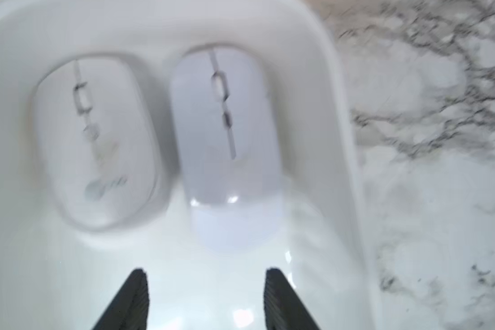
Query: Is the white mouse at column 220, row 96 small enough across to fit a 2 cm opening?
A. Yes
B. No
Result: B
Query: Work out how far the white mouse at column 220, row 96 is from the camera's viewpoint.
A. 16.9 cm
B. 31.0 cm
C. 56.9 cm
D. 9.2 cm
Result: A
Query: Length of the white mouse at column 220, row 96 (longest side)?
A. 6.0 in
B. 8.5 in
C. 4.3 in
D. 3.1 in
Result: C
